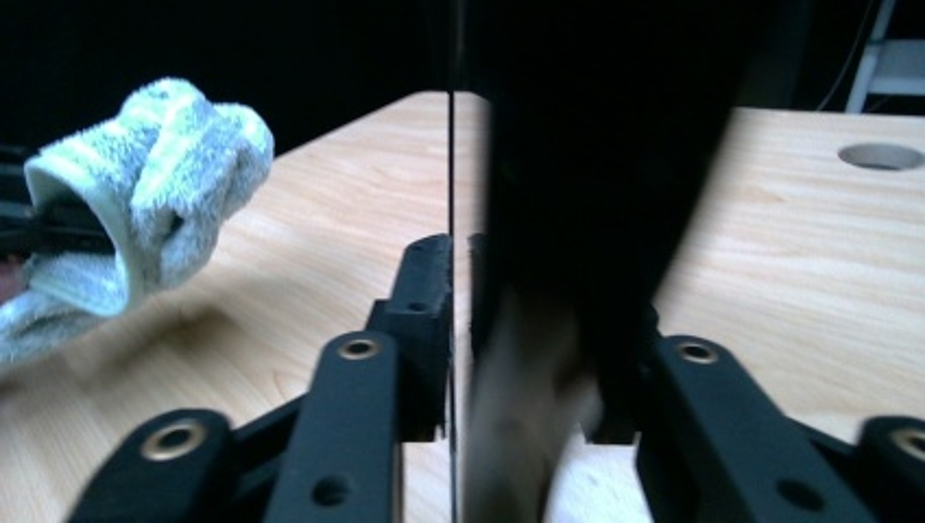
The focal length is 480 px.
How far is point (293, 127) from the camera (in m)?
1.099
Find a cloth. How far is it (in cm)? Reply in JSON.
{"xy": [153, 184], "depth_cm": 17.9}
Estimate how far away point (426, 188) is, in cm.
42.3
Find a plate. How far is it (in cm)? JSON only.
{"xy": [590, 164], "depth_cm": 5.3}
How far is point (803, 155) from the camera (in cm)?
36.2
